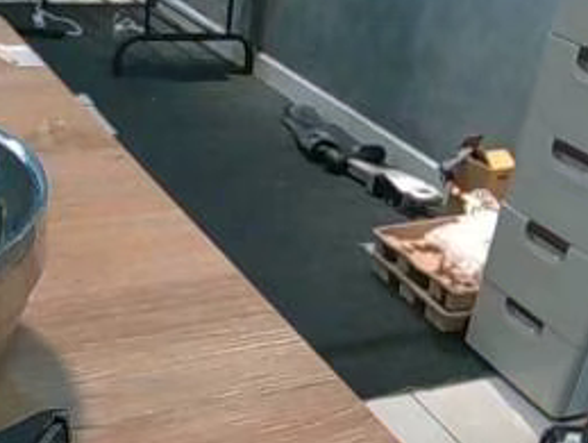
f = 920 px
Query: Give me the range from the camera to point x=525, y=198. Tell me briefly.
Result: From the viewpoint of this photo, point x=525, y=198 is 1497 millimetres away.
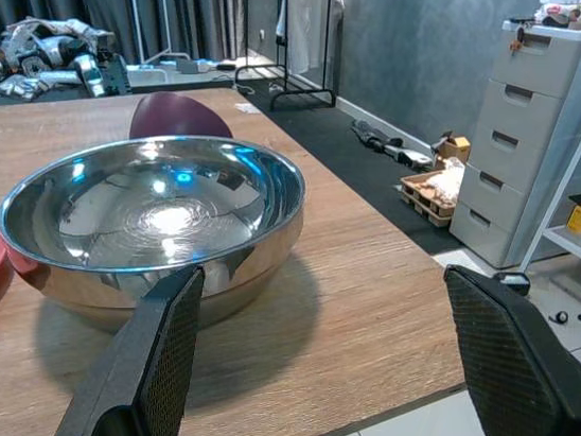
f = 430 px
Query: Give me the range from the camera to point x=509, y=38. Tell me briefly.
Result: From the viewpoint of this photo, point x=509, y=38 is 1212 millimetres away.
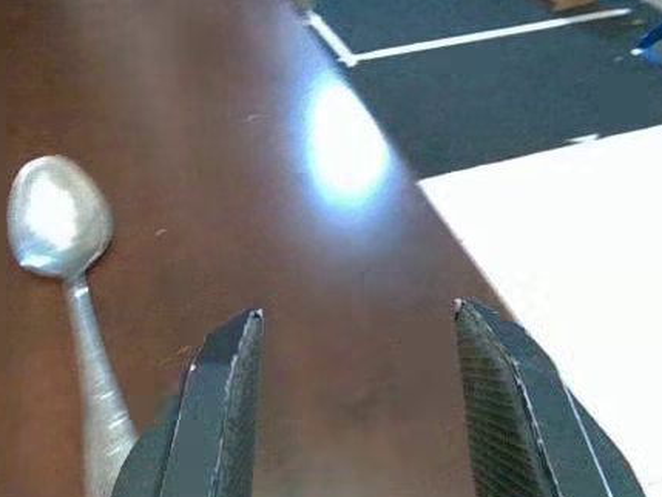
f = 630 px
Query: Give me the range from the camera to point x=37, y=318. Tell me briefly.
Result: From the viewpoint of this photo, point x=37, y=318 is 232 millimetres away.
